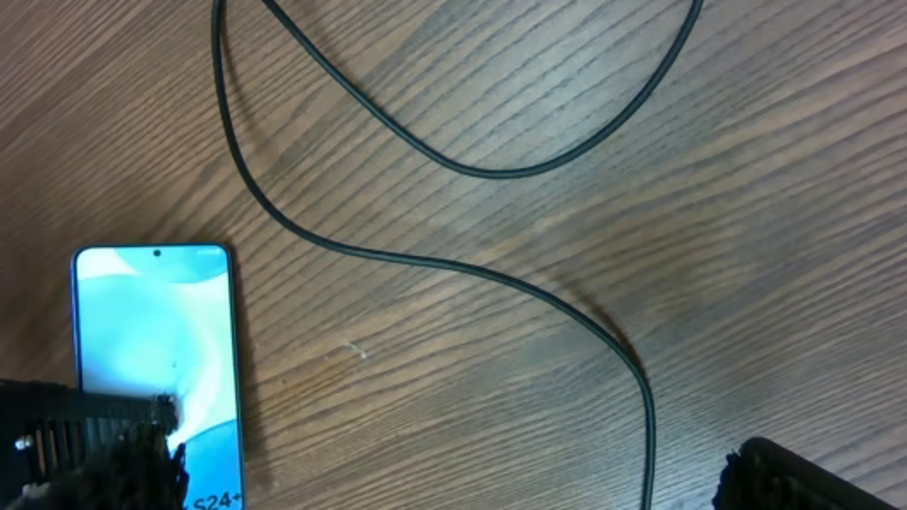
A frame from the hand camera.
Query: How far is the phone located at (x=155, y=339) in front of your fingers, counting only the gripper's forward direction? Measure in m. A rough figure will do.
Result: Approx. 0.19 m.
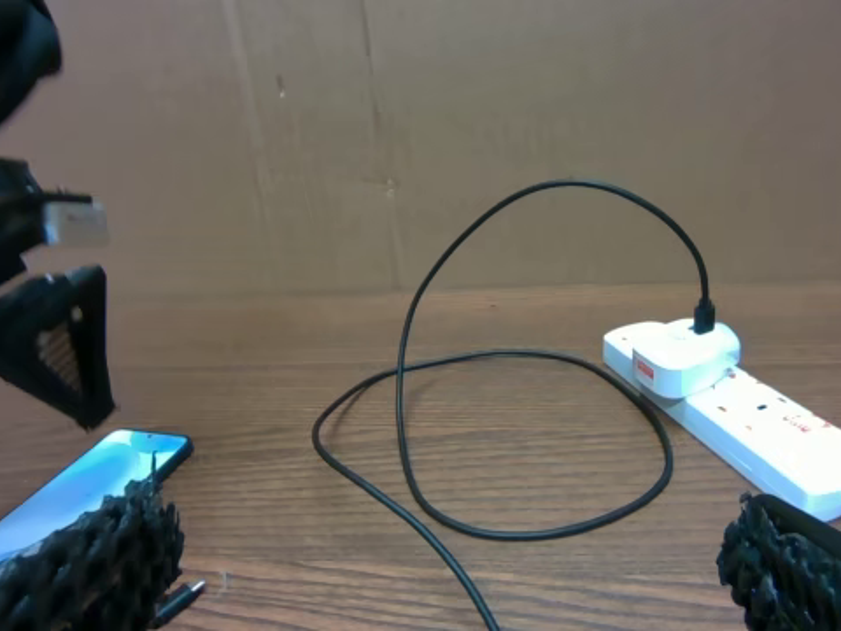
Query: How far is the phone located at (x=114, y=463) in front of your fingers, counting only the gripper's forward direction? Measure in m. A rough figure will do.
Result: Approx. 0.25 m.
